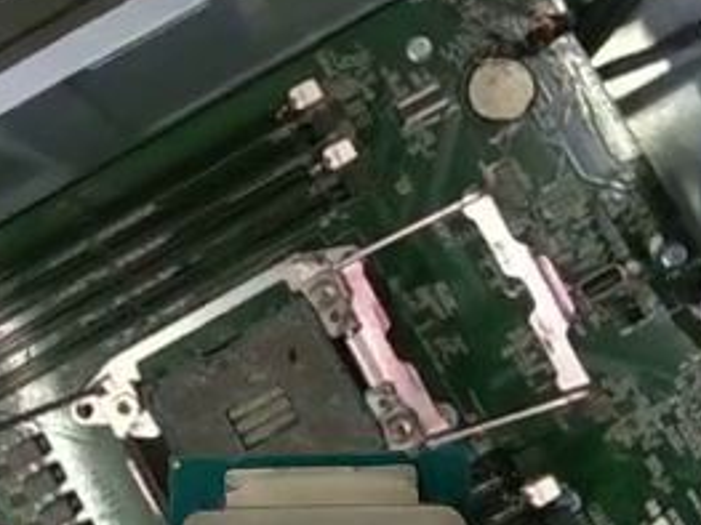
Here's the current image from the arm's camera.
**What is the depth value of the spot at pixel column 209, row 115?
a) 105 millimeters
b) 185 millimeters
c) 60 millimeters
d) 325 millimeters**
d

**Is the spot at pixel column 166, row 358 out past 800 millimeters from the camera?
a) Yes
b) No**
b

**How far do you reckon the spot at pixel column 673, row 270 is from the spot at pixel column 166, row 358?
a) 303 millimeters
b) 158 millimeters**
b

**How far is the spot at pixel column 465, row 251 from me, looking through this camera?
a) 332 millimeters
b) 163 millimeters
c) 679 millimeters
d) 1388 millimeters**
a

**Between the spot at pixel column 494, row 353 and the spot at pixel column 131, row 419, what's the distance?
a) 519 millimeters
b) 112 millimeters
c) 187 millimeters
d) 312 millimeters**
b

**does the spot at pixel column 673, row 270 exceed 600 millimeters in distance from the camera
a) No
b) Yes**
a

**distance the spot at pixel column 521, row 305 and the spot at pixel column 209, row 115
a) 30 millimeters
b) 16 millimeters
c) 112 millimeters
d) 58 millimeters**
c

